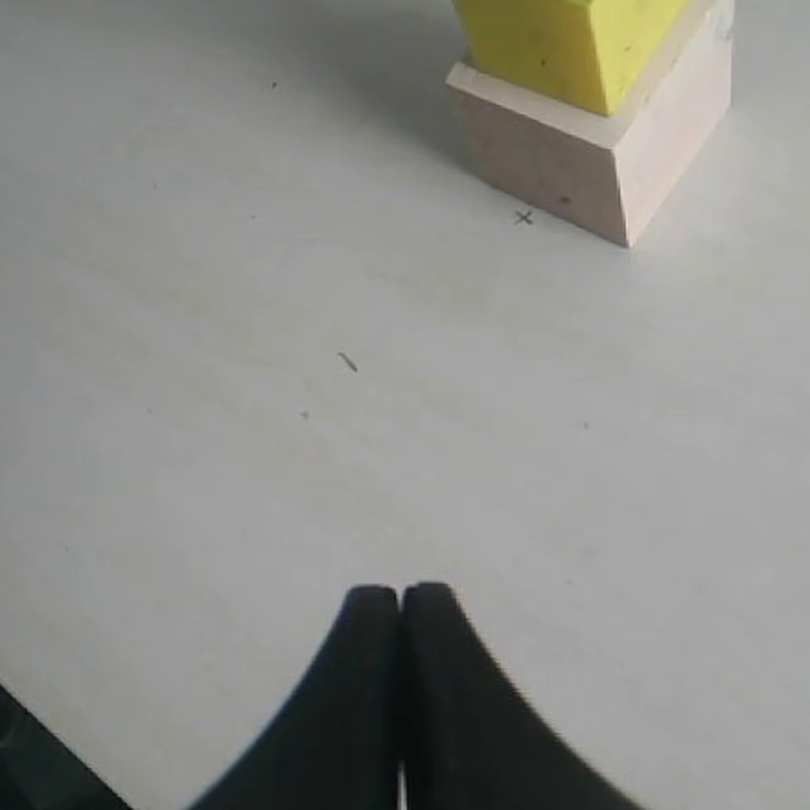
the small pale wooden cube @ column 602, row 173 in-plane TCP correction (inches): right by 3, up by 1
hand-frame displacement to the yellow cube @ column 573, row 48 (inches): right by 3, up by 3, forward by 9
the small pale wooden cube @ column 602, row 173 depth value (inches): 14
